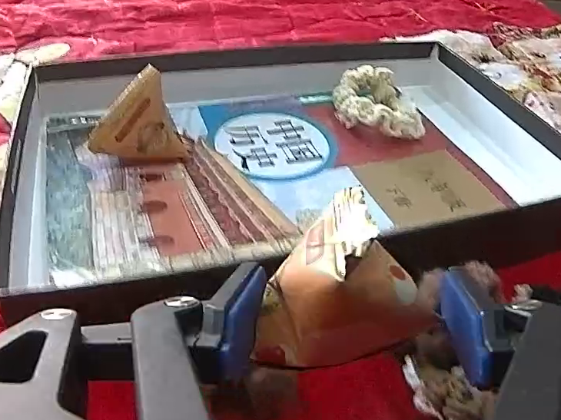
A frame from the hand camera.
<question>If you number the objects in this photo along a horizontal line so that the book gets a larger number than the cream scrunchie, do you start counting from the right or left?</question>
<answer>Right</answer>
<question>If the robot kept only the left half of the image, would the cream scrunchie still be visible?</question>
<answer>No</answer>
